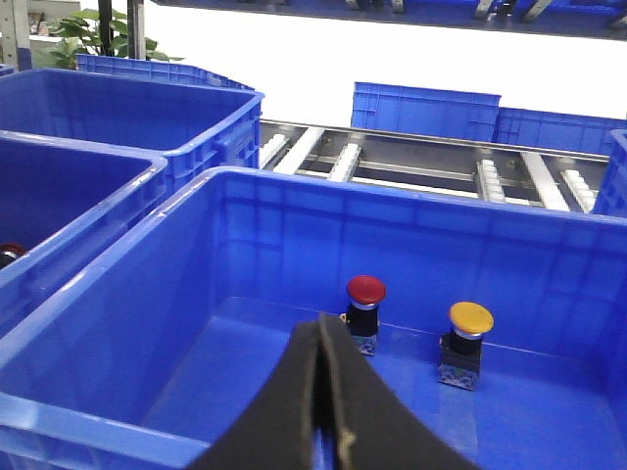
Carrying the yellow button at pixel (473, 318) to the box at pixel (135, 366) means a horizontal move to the left in the frame.
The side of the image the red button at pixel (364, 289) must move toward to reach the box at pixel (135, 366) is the left.
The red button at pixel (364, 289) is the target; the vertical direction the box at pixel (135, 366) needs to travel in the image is up.
